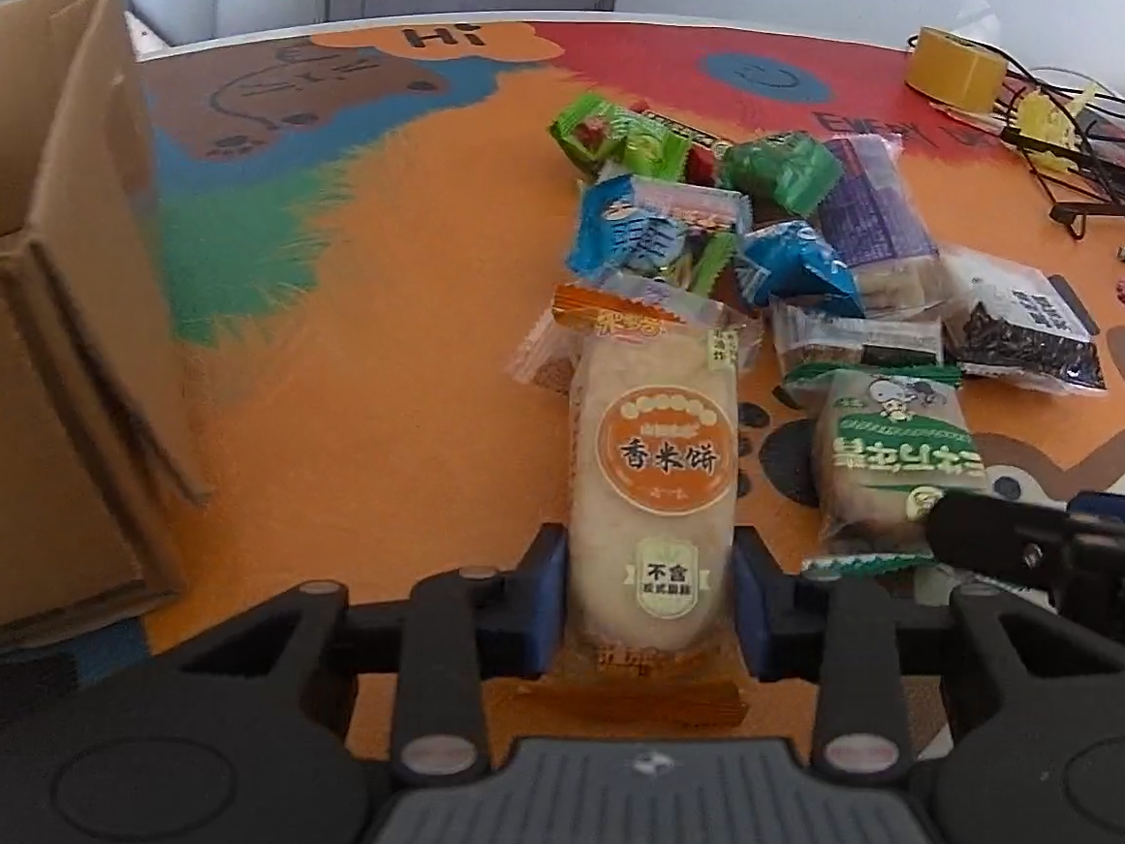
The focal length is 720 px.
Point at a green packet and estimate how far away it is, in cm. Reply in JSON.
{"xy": [599, 133], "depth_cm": 29.1}
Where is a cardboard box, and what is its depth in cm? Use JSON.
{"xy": [39, 439], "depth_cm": 8.4}
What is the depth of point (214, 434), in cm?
17.2
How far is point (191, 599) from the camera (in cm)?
13.8
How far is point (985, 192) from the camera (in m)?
0.398
